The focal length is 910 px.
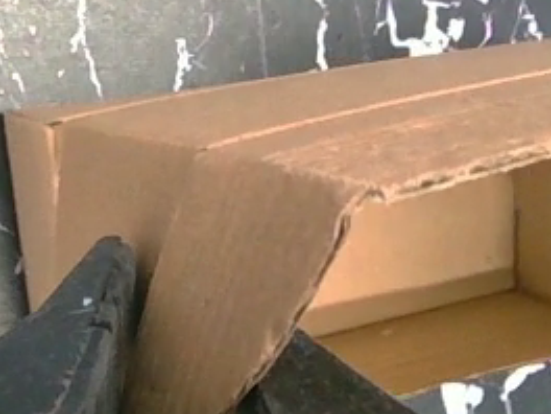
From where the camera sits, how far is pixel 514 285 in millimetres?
334

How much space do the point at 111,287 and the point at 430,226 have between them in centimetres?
21.0

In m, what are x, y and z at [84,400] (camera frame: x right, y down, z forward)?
(-0.019, 0.019, 0.087)

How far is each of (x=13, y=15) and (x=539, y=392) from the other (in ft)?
0.790

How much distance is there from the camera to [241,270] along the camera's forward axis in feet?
0.350

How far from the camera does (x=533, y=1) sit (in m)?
0.335

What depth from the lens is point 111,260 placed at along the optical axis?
13.3 cm

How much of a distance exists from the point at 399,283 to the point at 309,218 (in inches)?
8.72

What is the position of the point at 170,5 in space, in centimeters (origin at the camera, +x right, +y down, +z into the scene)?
(-3.2, -6.2, 27.1)

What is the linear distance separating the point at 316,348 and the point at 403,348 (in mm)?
208

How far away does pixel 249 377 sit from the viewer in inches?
3.67

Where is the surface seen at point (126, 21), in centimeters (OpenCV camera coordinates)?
(-4.5, -5.5, 26.5)

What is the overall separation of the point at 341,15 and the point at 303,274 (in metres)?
0.215

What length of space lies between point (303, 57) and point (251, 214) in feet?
0.630

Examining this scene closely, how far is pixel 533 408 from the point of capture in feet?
1.179

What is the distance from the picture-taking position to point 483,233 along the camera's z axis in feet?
1.069

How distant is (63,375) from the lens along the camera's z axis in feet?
0.293

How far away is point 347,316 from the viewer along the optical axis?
310 millimetres
